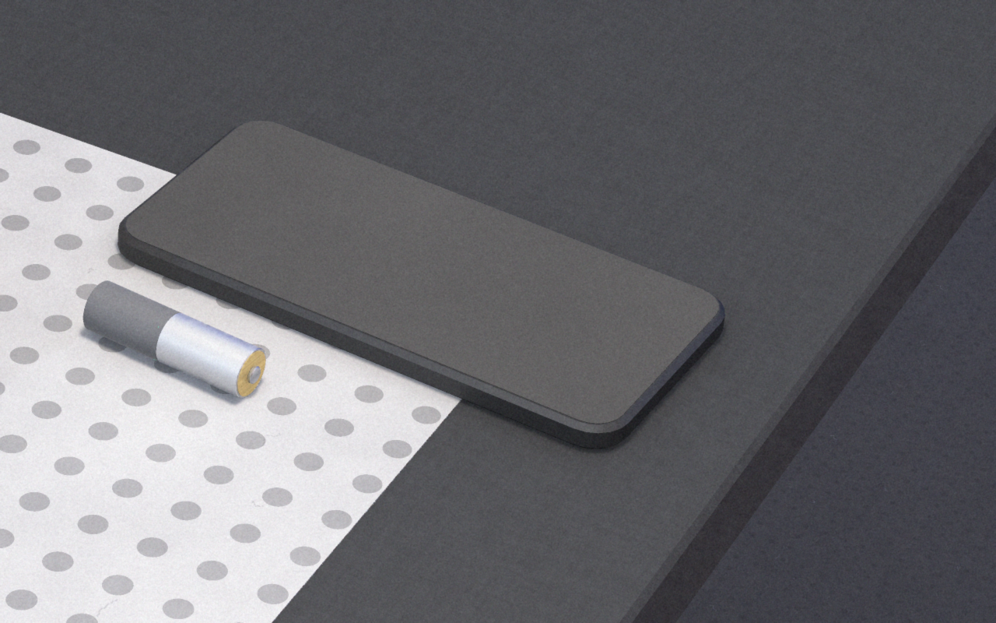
### please estimate depth for the battery at <174, 339>
In centimetres, please.
99.6 cm.

### Where along the depth axis is the phone at <426, 282>, counting from the camera, in centimetres?
103.3 cm.

### Compute the depth of the surface at <339, 248> in camera coordinates. In centimetres, please.
104.3 cm.

### So how far is the surface at <232, 188> from the phone at <426, 282>, in centimetres?
6.8 cm.

### the depth at the surface at <515, 355>, in centimetres?
101.0 cm.

### For this image, determine the depth of the surface at <232, 188>. In centimetres, please.
106.2 cm.

### farther from camera: the surface at <41, 11> than the surface at <240, 344>? Reply YES or NO.
YES.

